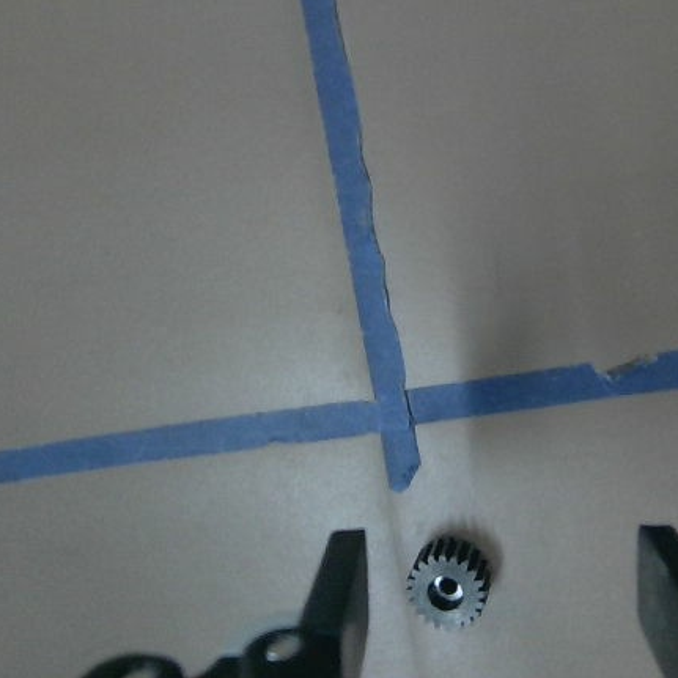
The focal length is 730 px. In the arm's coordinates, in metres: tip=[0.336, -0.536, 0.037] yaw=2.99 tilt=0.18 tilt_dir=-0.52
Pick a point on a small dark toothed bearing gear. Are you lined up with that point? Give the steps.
Small dark toothed bearing gear: pixel (449, 578)
Going straight down, the gripper lands at: (515, 506)
Gap right in the picture ≈ -0.018 m
Gap up in the picture ≈ -0.019 m
Picture right, in the arm's axes = (cos(yaw), sin(yaw)) = (cos(2.99), sin(2.99)) = (-0.989, 0.151)
Picture up, in the arm's axes = (-sin(yaw), cos(yaw)) = (-0.151, -0.989)
Move = gap right × picture right + gap up × picture up = -0.018 × (-0.989, 0.151) + (-0.019) × (-0.151, -0.989) = (0.021, 0.016) m
Target = tip + move = (0.336, -0.536) + (0.021, 0.016) = (0.357, -0.520) m
Distance to move = √(0.021² + 0.016²) = 0.026 m
Lined up (within 0.02 m)? 0.026 ≥ 0.02, so no
